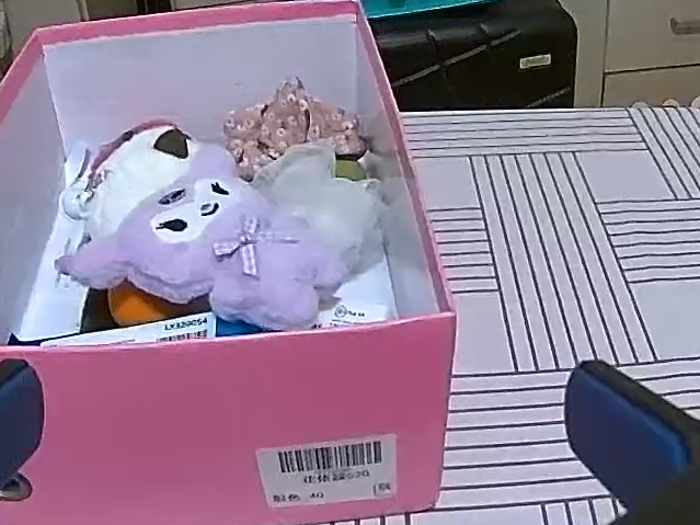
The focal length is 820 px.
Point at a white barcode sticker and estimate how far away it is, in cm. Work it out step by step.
Position in the image: (337, 471)
Edge pixels: (261, 481), (395, 466)
Size in pixels = √((395 - 261)² + (481 - 466)²) = 135 px
Actual size ≈ 4.8 cm
Distance = focal length · actual size / size in pixels = 820 · 4.8 / 135 = 29.2 cm
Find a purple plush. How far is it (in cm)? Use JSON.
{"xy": [209, 235], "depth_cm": 34.9}
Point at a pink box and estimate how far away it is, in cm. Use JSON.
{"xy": [155, 437], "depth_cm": 26.4}
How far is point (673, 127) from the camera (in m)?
0.527
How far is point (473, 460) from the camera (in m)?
0.319
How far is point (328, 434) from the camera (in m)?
0.266
